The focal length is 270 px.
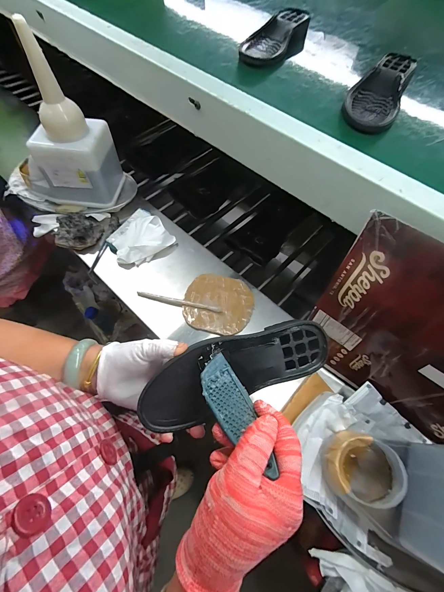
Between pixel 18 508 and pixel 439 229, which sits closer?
pixel 18 508

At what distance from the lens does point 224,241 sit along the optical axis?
73.3 centimetres

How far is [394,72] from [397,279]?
366mm

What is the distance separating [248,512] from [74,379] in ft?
0.749

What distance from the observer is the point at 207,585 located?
7.11 inches

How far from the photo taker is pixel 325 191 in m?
0.385

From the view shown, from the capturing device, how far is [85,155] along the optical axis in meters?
0.606

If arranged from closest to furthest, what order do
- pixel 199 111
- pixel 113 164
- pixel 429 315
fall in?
pixel 429 315 → pixel 199 111 → pixel 113 164

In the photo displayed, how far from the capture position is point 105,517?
0.207 m

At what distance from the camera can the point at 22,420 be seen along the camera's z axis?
0.670 ft

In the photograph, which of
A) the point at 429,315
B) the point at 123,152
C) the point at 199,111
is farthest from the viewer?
the point at 123,152

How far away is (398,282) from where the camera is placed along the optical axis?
346mm

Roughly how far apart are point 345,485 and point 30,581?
15.01 inches

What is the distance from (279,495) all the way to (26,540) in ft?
0.532

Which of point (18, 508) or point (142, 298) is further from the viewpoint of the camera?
point (142, 298)

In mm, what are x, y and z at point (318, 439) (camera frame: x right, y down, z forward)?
(159, 237, 447)

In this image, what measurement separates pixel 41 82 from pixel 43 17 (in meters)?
0.192

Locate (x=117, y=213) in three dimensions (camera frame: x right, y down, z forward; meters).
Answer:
(-0.287, -0.226, 0.743)

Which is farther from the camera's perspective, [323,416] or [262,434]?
[323,416]

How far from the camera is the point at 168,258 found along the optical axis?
2.241 ft

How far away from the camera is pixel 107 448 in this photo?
0.256 metres

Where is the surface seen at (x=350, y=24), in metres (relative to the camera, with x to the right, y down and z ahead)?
(0.292, -0.614, 0.612)

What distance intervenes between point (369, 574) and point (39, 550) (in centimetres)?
43.8
